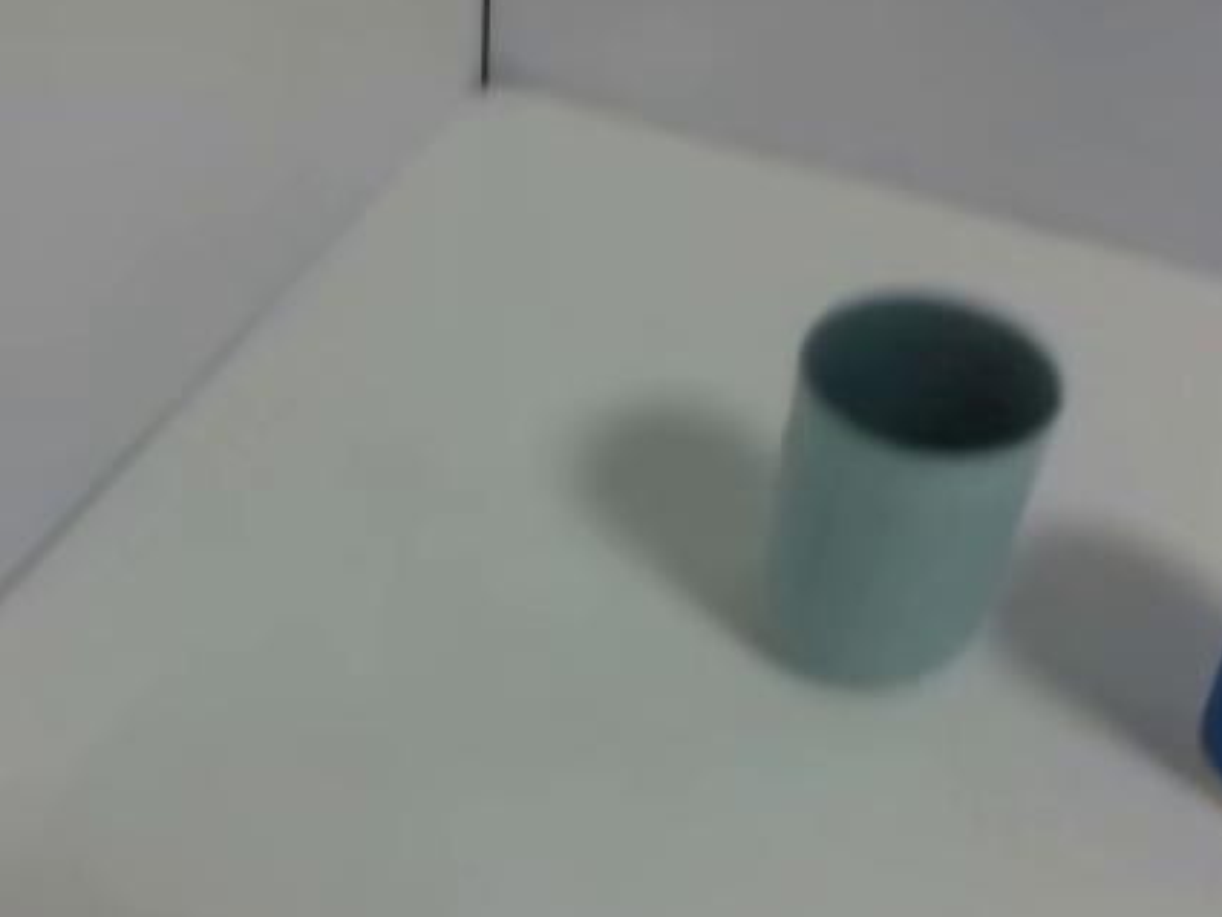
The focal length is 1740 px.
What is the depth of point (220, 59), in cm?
49.2
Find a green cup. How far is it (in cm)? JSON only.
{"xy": [932, 399], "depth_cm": 44.6}
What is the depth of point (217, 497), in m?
0.500
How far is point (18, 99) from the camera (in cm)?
41.2
